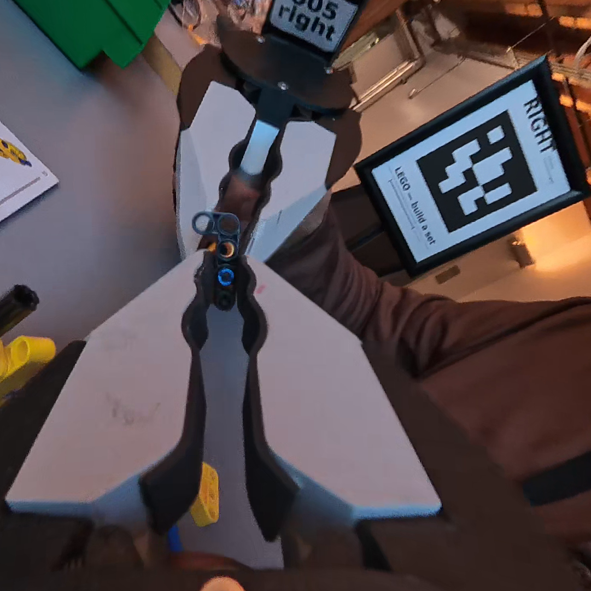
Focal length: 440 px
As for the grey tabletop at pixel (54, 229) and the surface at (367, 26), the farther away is the surface at (367, 26).
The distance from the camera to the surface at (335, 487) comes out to 68 millimeters.
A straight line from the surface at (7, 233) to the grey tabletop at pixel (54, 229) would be 28 millimeters long.
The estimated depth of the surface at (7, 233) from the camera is 164 millimeters.
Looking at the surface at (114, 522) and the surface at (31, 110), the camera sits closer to the surface at (114, 522).
